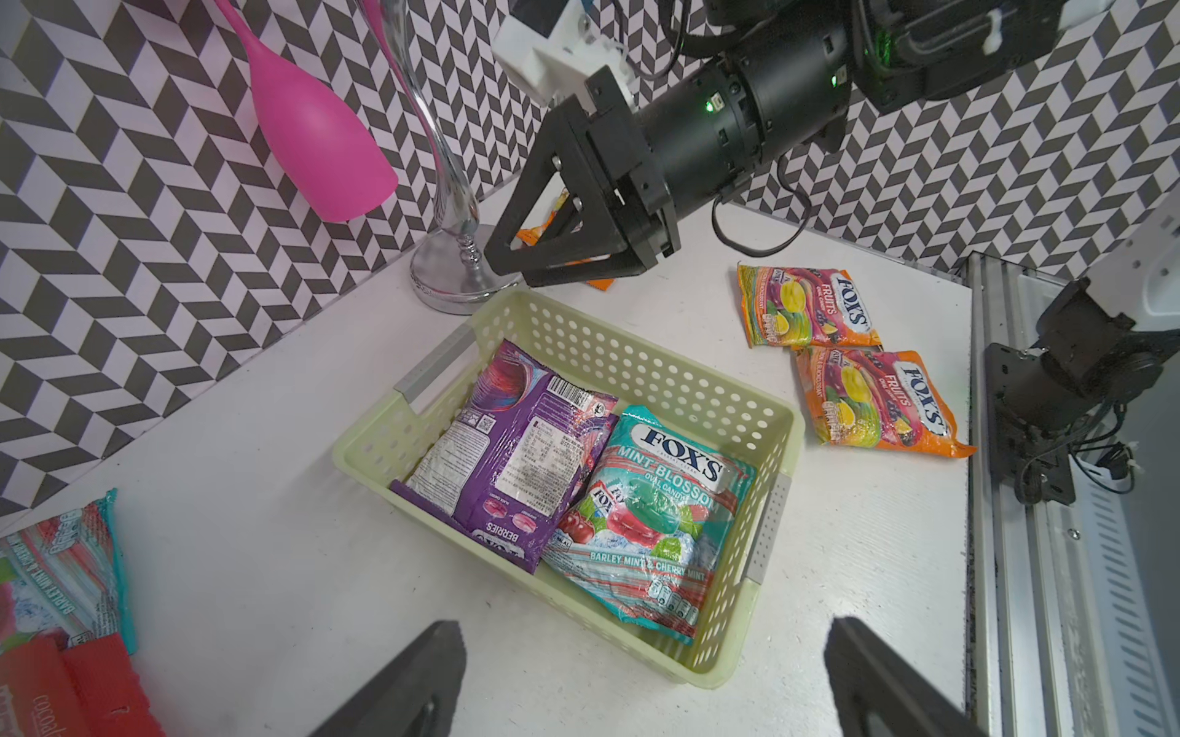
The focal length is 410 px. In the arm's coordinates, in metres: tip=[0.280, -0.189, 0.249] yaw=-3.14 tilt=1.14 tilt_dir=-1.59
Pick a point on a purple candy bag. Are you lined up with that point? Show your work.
Purple candy bag: pixel (498, 479)
Where the gripper would land if lowered vertically: (608, 701)
Error right in the image ≈ -0.090 m
Error up in the image ≈ 0.132 m
Image right, in the arm's axes = (cos(yaw), sin(yaw)) = (cos(-3.14), sin(-3.14)) = (-1.000, -0.002)
Image up, in the arm's axes = (-sin(yaw), cos(yaw)) = (0.002, -1.000)
Move = error right × image right + error up × image up = -0.090 × (-1.000, -0.002) + 0.132 × (0.002, -1.000) = (0.090, -0.132) m
Target = tip + move = (0.280, -0.189) + (0.090, -0.132) = (0.370, -0.321) m
Length of the move = √(0.090² + (-0.132)²) = 0.160 m
Lined up (within 0.02 m)? 0.160 ≥ 0.02, so no
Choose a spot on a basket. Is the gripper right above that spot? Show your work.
Basket: pixel (707, 405)
Where the gripper would land if lowered vertically: (608, 701)
Error right in the image ≈ 0.086 m
Error up in the image ≈ 0.203 m
Image right, in the arm's axes = (cos(yaw), sin(yaw)) = (cos(-3.14), sin(-3.14)) = (-1.000, -0.002)
Image up, in the arm's axes = (-sin(yaw), cos(yaw)) = (0.002, -1.000)
Move = error right × image right + error up × image up = 0.086 × (-1.000, -0.002) + 0.203 × (0.002, -1.000) = (-0.086, -0.203) m
Target = tip + move = (0.280, -0.189) + (-0.086, -0.203) = (0.194, -0.392) m
Length of the move = √((-0.086)² + (-0.203)²) = 0.220 m
Lined up (within 0.02 m)? 0.220 ≥ 0.02, so no
